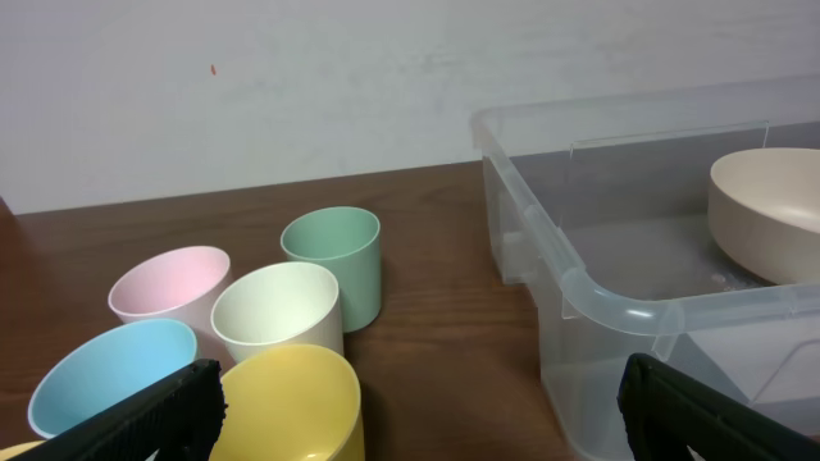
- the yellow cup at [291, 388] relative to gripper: Left 2.6in / down 4.1in / forward 3.7in
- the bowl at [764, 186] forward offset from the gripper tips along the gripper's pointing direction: 10.5in
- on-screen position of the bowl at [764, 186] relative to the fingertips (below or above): Above
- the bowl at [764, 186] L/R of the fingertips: Right
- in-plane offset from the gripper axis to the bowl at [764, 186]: Right 12.0in / down 1.9in
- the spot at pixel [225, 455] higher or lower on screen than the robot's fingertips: Lower
